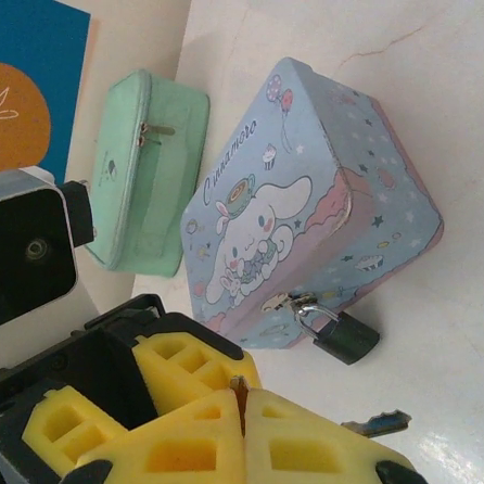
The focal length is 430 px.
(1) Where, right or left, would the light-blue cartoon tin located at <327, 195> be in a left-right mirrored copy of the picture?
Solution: Left
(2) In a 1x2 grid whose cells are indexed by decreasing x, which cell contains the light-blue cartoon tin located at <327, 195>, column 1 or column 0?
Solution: Column 0
